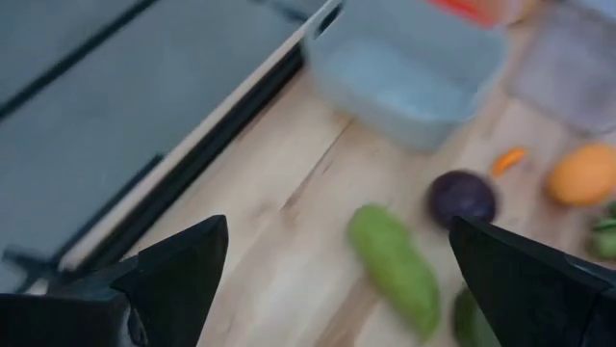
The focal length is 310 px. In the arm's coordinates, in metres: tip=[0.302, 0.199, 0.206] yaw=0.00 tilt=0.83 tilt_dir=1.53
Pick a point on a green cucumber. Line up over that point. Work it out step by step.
Green cucumber: at (395, 270)
Spot straight below the gripper: (312, 298)
Gap right in the picture ≈ 0.070 m
Gap up in the picture ≈ 0.019 m
Picture right, in the arm's axes = (cos(yaw), sin(yaw)) = (cos(0.00), sin(0.00)) = (1.000, 0.000)
Picture up, in the arm's axes = (-sin(yaw), cos(yaw)) = (0.000, 1.000)
Move = gap right × picture right + gap up × picture up = 0.070 × (1.000, 0.000) + 0.019 × (0.000, 1.000) = (0.070, 0.019) m
New position = tip + move = (0.302, 0.199) + (0.070, 0.019) = (0.372, 0.218) m
Distance to move = √(0.070² + 0.019²) = 0.073 m
Already lined up (within 0.02 m)? 0.073 ≥ 0.02, so no
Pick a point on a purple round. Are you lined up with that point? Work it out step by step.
Purple round: at (462, 196)
Spot straight below the gripper: (312, 298)
Gap right in the picture ≈ 0.137 m
Gap up in the picture ≈ 0.083 m
Picture right, in the arm's axes = (cos(yaw), sin(yaw)) = (cos(0.00), sin(0.00)) = (1.000, 0.000)
Picture up, in the arm's axes = (-sin(yaw), cos(yaw)) = (0.000, 1.000)
Move = gap right × picture right + gap up × picture up = 0.137 × (1.000, 0.000) + 0.083 × (0.000, 1.000) = (0.137, 0.083) m
New position = tip + move = (0.302, 0.199) + (0.137, 0.083) = (0.439, 0.282) m
Distance to move = √(0.137² + 0.083²) = 0.160 m
Lined up (within 0.02 m)? 0.160 ≥ 0.02, so no
